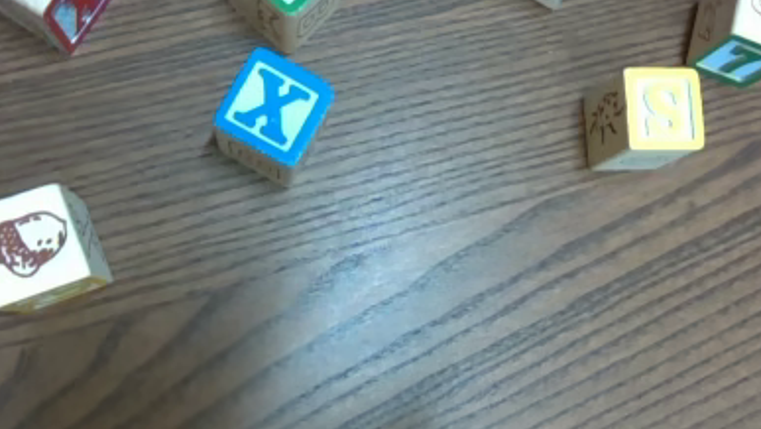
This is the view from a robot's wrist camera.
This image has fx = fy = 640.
**Should a person facing the camera turn left to look at the yellow cube @ column 645, row 113?**
yes

**Suppose a toy car drives from the yellow cube @ column 645, row 113 straight to the photo's left side. Does it have to cross the middle of the photo?**
yes

